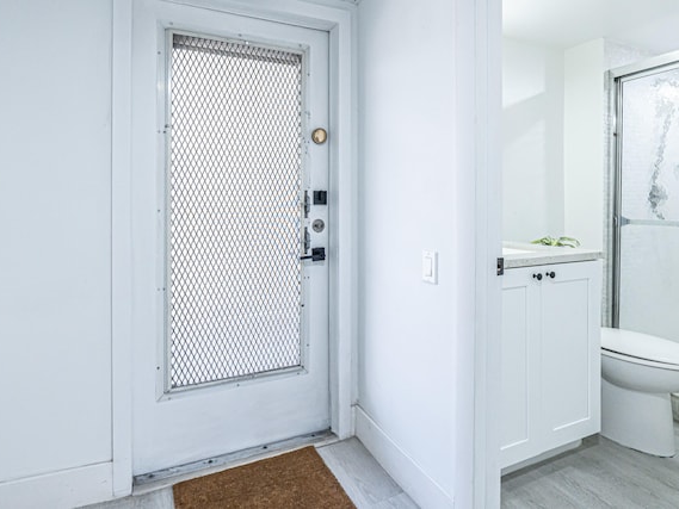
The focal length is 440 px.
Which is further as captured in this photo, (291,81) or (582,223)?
(582,223)

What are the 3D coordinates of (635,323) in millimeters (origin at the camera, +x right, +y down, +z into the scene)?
(1904, 445, 2805)

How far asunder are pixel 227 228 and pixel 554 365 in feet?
5.03

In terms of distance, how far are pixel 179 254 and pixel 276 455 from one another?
101cm

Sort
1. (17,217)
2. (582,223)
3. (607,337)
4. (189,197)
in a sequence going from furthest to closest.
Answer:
(582,223) → (607,337) → (189,197) → (17,217)

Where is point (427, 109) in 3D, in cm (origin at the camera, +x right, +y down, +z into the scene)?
(32, -53, 159)

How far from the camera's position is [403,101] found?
5.70ft

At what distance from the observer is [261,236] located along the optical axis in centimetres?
204

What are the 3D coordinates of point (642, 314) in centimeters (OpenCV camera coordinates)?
(194, 38, 279)

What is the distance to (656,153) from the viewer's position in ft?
8.95

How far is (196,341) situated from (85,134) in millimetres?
944

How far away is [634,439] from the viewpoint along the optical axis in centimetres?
209

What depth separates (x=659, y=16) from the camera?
2540 millimetres

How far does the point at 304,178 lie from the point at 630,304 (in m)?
2.27

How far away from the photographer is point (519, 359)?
1763 millimetres

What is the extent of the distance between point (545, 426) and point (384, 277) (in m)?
0.93

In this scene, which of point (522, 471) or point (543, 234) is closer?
point (522, 471)

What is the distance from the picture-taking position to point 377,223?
197cm

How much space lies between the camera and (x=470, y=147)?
1427 mm

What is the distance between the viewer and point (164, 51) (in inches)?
72.3

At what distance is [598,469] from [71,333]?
2.27m

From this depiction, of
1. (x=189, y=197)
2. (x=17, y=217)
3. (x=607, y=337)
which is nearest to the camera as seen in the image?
(x=17, y=217)

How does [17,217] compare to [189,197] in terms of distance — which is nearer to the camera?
[17,217]
